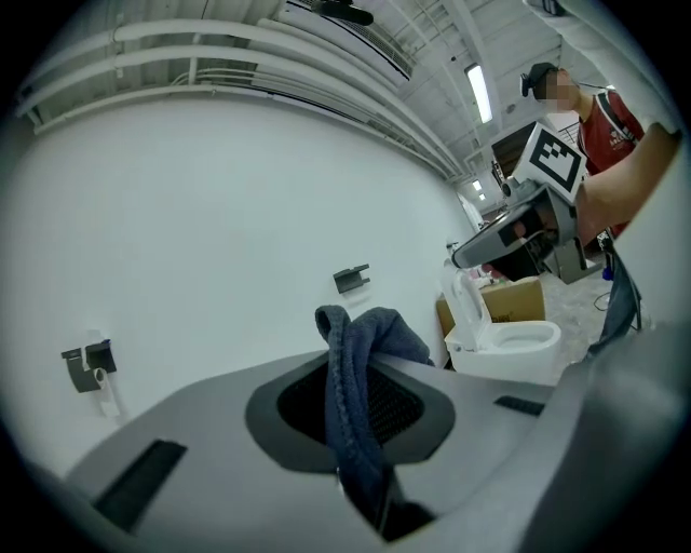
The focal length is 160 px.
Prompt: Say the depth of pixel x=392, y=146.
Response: Approximately 1.9 meters

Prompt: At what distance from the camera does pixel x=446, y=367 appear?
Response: Approximately 1.2 meters

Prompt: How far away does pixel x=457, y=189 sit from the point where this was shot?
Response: Approximately 4.0 meters

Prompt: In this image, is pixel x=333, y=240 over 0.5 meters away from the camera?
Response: Yes

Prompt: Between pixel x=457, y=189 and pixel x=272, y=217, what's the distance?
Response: Approximately 5.5 meters

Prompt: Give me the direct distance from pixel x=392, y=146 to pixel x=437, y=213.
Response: Approximately 1.2 meters

